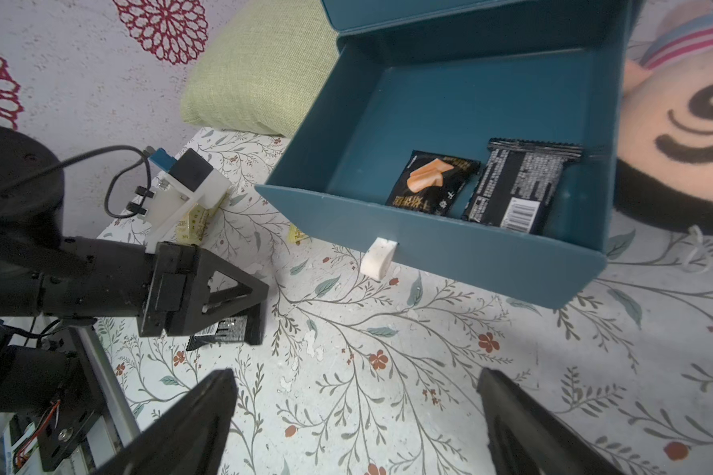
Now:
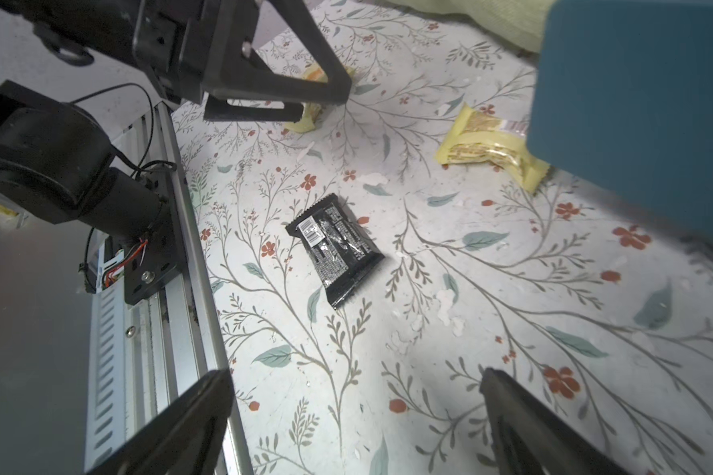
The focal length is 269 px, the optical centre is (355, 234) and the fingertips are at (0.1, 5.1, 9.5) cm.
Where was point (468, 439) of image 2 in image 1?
[335, 428]
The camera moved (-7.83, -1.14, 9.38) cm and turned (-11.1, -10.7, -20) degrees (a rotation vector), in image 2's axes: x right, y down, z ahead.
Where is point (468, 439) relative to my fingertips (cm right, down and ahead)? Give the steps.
In image 1: (335, 428)
Lens distortion: small
Without the rotation = (335, 428) rotated by (11.1, 10.7, 20) degrees = (335, 349)
Shift in x = 335 - 468 = -133 px
Pixels from centre = 335 - 355 = -20 px
Depth = (focal length * move right - pixels from centre * move ahead) / shift = (269 * (-7.83) - (-20) * 9.38) / (-133) = (-2106.27 - (-187.6)) / (-133) = -1918.67 / (-133) = 14.4 cm
Right of the camera: about 6.0 cm
Down from the camera: about 10.3 cm
From the fingertips = (right, down, depth) - fingertips = (6.0, 10.3, 14.4) - (0.1, 5.1, 9.5) = (5.9, 5.2, 4.9) cm
Between the fingers? no
